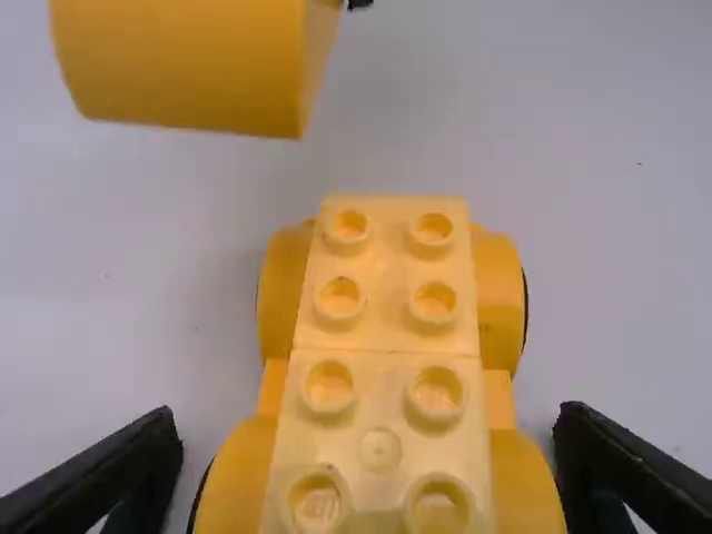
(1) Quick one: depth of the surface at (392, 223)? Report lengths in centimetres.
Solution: Around 8.8 cm.
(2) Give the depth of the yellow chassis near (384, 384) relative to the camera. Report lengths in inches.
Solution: I'd estimate 2.7 in.
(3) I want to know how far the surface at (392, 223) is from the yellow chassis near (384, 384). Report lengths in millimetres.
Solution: They're about 34 mm apart.
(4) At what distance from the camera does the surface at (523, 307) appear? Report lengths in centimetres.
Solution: Its depth is about 8.9 cm.
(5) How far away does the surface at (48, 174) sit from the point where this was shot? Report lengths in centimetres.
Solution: Around 16.2 cm.
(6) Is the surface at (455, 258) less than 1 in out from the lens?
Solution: no
